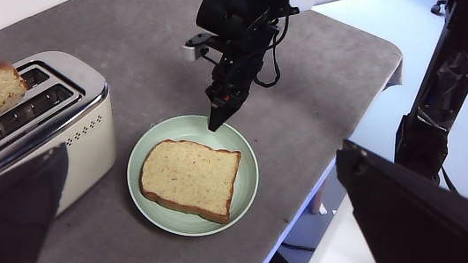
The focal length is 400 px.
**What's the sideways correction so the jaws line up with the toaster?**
left by 0.185 m

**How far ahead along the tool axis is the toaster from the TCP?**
0.361 m

